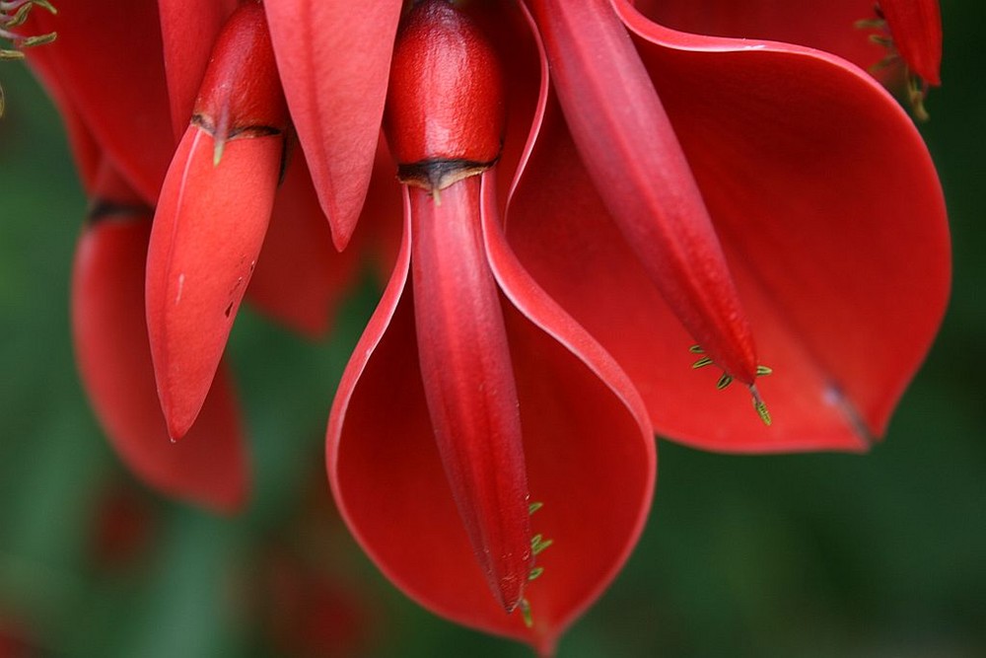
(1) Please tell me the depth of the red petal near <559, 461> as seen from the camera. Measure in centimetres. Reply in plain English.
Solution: Close to 17 cm.
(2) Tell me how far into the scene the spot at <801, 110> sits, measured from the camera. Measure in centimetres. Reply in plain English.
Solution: Depth: 16 cm.
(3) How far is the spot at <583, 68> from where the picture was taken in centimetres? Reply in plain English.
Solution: About 15 cm.
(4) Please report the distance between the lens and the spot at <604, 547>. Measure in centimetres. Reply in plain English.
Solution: 17 cm.
